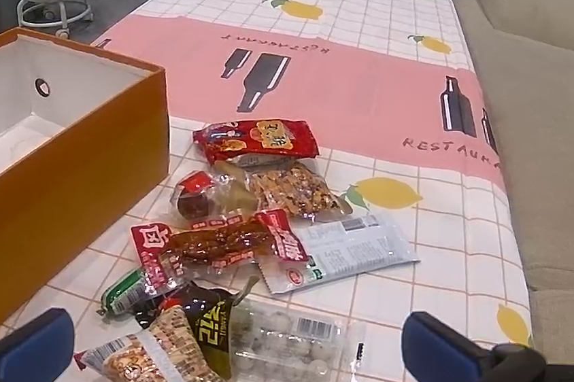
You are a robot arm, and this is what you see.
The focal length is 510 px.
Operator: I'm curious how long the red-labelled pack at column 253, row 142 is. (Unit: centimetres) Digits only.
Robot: 11.4
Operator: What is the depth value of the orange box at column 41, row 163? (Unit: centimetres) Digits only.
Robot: 33.3
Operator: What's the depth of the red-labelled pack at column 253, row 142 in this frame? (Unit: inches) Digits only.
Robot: 19.5
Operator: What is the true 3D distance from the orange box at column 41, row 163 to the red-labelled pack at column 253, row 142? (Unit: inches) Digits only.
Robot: 8.7
